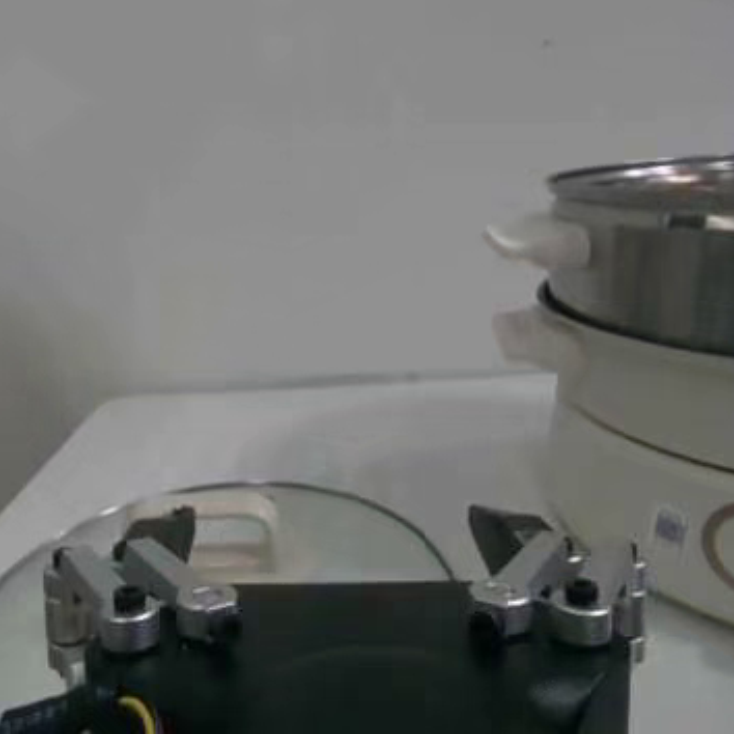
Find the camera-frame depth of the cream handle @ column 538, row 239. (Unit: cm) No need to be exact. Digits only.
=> 37
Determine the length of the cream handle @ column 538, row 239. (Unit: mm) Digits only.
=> 53
